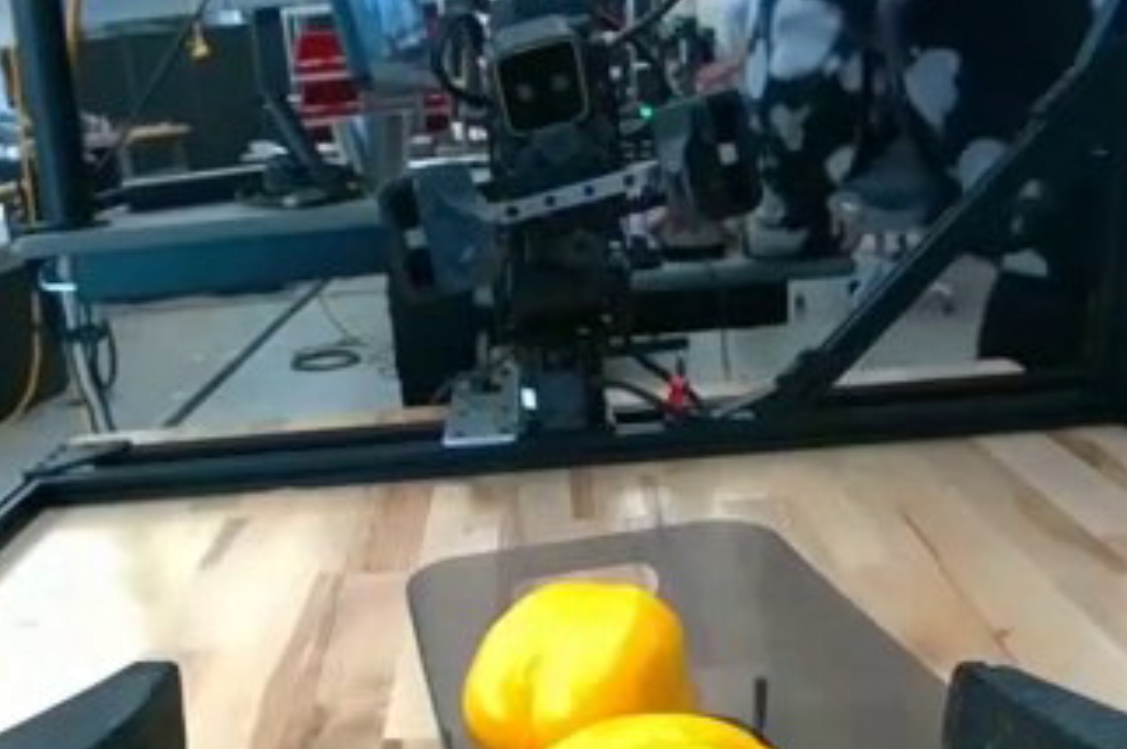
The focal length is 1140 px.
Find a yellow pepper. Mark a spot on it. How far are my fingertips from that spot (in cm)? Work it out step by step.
Where the fingertips would meet: pixel (573, 711), depth ≈ 11.0 cm
Yellow pepper: pixel (579, 659), depth ≈ 36.2 cm
Ahead = object depth - fingertip depth = 36.2 - 11.0 = 25.2 cm
Right of the fingertips ≈ 2.5 cm
Down from the fingertips ≈ 2.8 cm
Straight-line distance = √(ahead² + right² + down²) = √(25.2² + 2.5² + 2.8²) = 25.5 cm
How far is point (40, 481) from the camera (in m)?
0.78
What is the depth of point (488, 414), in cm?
81.3
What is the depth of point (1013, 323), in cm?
82.5
